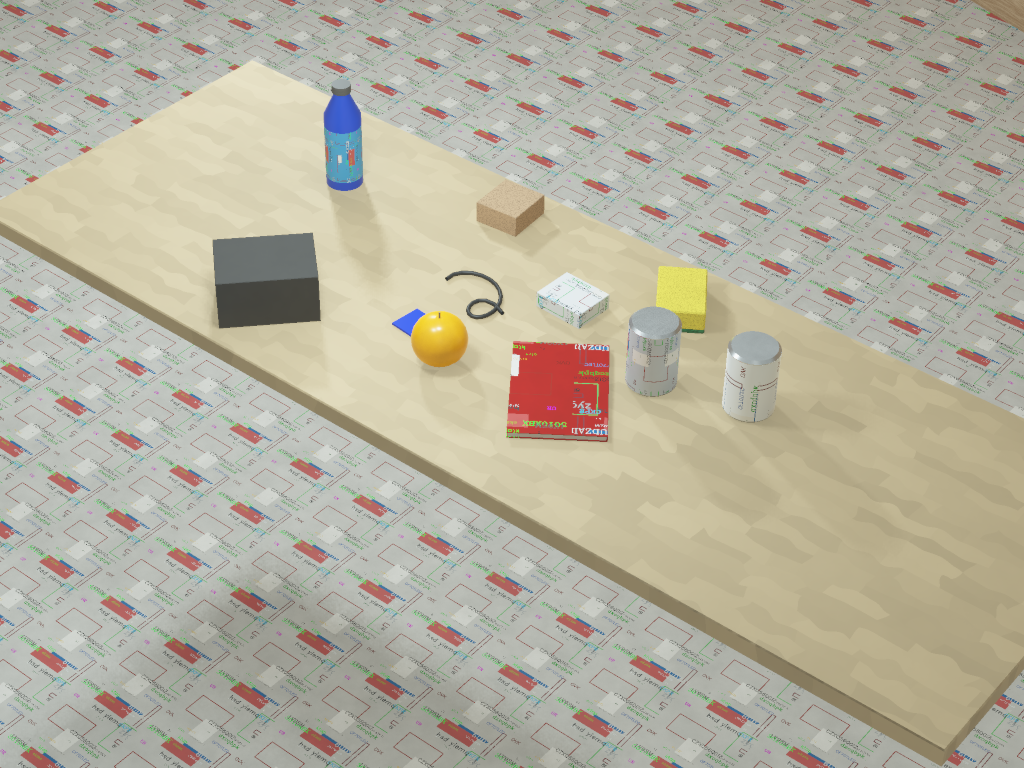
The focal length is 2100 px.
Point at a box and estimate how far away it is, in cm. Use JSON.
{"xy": [510, 207], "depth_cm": 326.8}
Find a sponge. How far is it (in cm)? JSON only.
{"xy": [684, 295], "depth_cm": 309.5}
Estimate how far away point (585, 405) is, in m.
2.939
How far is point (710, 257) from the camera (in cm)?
450.8
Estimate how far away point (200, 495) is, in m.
3.895
